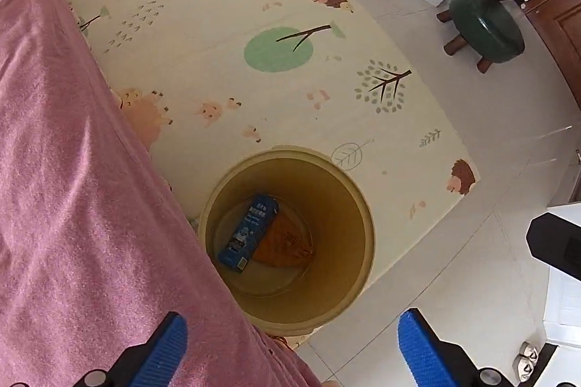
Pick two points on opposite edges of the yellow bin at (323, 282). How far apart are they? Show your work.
Real size ≈ 28.3 cm
Opposite edges: (243, 161), (341, 312)
Apparent size = √((341 − 243)² + (312 − 161)²) = 180 px
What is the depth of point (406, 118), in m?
0.859
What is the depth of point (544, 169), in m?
1.105
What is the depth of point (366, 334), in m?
0.804
